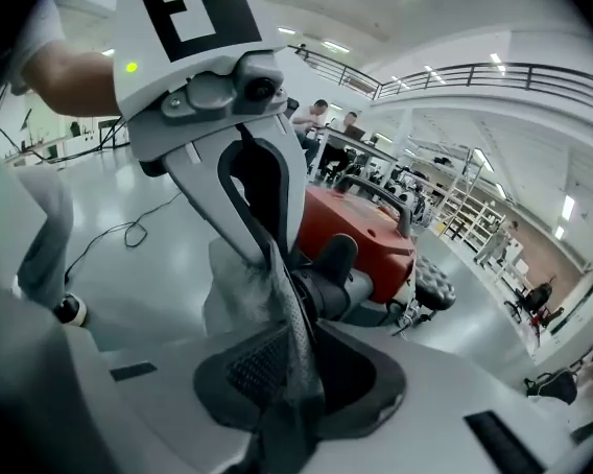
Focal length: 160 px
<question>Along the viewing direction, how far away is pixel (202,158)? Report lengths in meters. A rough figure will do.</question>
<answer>0.08</answer>
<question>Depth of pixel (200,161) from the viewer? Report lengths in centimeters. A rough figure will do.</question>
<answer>8</answer>
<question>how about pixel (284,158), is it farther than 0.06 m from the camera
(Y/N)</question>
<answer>Y</answer>
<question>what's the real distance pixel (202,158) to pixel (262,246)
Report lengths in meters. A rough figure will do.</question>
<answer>0.07</answer>
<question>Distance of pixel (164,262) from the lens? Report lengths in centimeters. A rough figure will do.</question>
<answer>51</answer>
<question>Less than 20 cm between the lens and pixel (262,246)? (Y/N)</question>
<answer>Y</answer>
